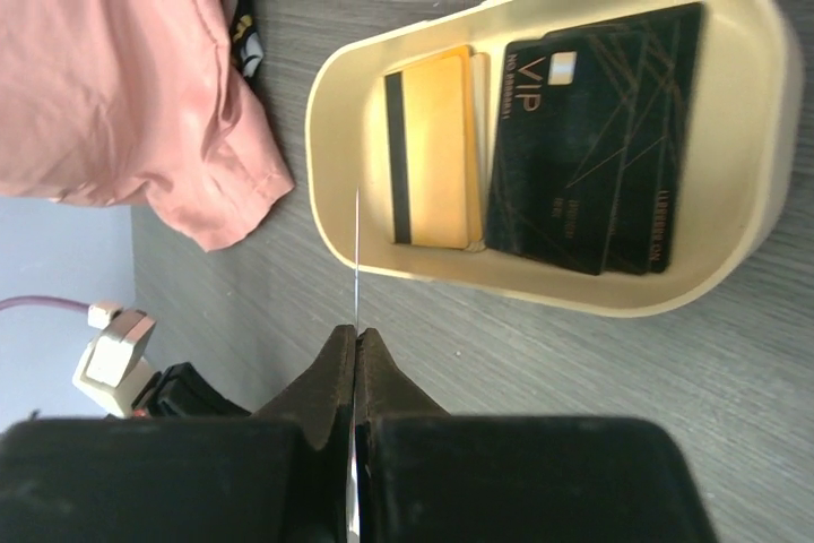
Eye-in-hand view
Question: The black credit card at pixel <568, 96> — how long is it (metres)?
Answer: 0.083 metres

